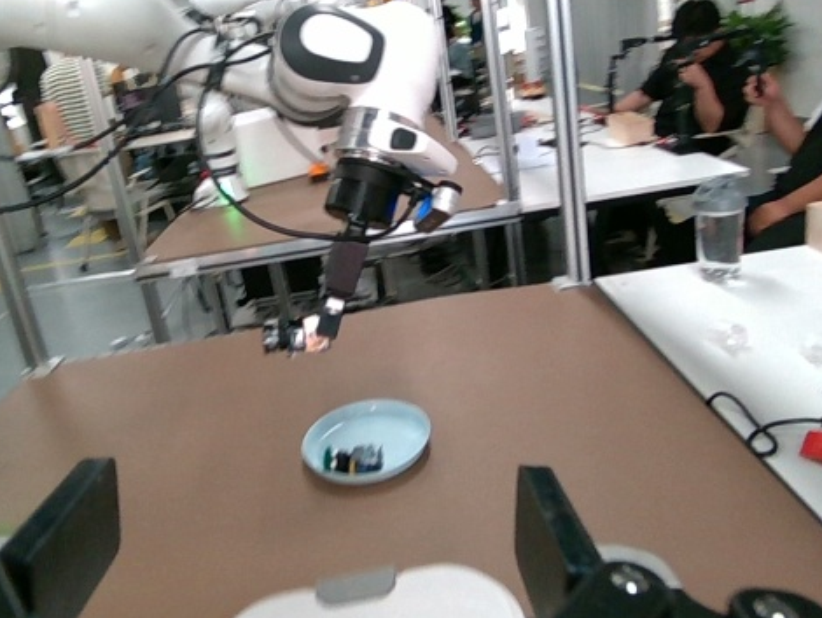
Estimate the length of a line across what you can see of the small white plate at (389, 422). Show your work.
Physical size ~ 17.9 cm
Edges: (303, 442), (427, 442)
Size in the image = 427 - 303 = 124 px
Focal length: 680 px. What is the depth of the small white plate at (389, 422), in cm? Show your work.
Depth = focal length * physical size / size in the image = 680 * 17.9 / 124 = 98.2 cm
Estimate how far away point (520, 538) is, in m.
0.144
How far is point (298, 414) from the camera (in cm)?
108.9
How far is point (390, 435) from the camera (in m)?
0.982
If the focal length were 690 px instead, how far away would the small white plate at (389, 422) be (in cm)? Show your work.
Depth = focal length * physical size / size in the image = 690 * 17.9 / 124 = 99.6 cm
